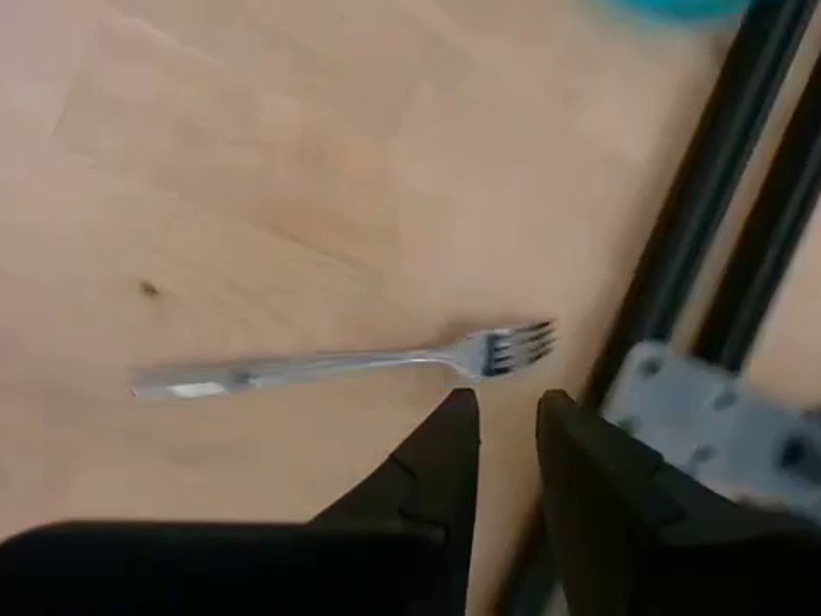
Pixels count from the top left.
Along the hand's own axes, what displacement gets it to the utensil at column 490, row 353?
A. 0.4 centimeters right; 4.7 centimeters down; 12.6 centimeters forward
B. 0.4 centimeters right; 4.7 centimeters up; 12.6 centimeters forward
A.
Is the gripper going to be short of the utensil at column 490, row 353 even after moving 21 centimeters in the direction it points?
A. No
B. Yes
A.
